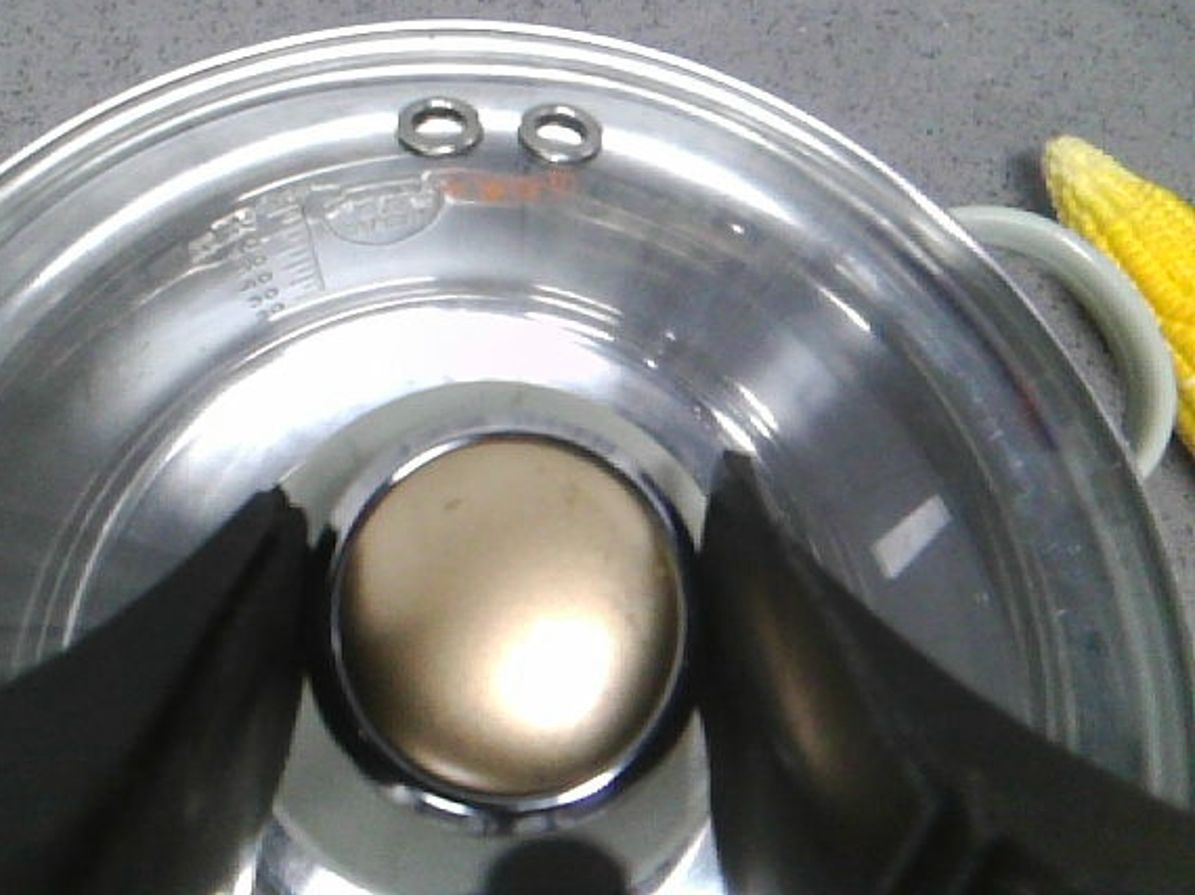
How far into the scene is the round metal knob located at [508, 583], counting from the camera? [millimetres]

roughly 108 mm

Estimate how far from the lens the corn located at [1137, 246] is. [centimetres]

roughly 33.2 cm

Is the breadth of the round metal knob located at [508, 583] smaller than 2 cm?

no

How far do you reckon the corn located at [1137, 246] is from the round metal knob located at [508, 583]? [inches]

roughly 12.0 in

